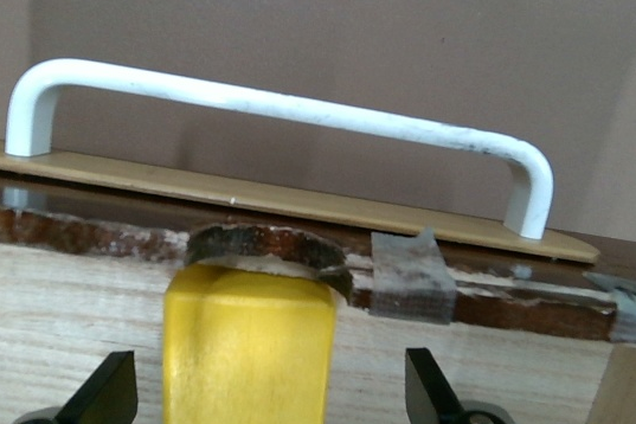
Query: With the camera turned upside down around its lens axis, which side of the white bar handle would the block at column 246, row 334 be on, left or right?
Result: Left.
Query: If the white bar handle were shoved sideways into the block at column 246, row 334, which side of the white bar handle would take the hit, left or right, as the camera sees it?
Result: Right.
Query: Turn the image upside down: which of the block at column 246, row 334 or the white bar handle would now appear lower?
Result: The white bar handle.
